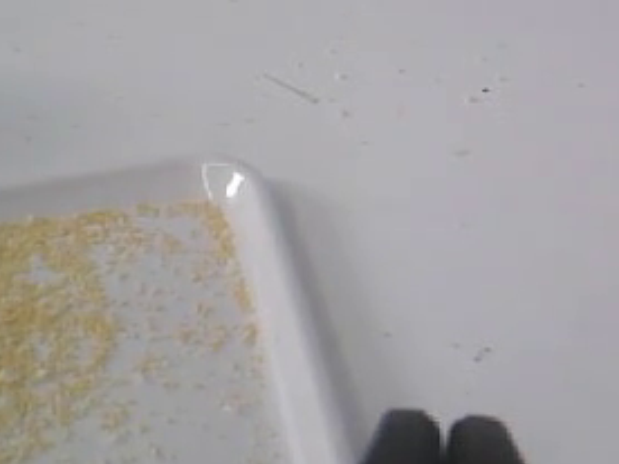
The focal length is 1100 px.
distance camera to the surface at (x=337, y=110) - 46.3 cm
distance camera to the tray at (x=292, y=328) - 35.3 cm
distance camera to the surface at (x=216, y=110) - 46.9 cm
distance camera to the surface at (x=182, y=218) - 40.8 cm
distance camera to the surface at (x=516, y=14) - 52.4 cm
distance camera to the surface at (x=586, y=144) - 43.1 cm
